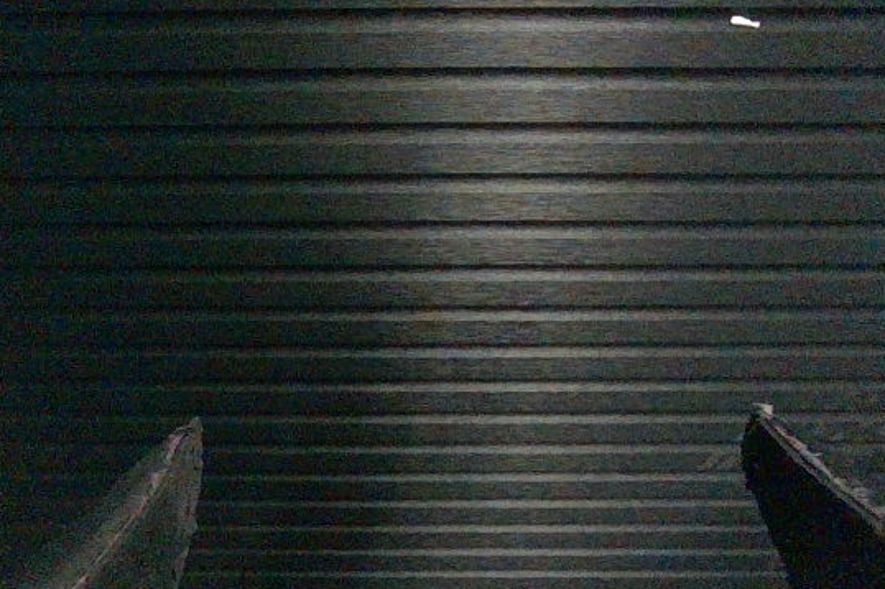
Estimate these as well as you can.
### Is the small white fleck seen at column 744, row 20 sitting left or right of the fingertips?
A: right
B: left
A

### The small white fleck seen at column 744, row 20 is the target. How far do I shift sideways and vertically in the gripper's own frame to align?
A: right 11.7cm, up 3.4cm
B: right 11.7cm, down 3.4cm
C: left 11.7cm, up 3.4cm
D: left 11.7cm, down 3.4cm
A

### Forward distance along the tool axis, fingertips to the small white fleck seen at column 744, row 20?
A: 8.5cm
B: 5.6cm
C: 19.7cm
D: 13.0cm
C

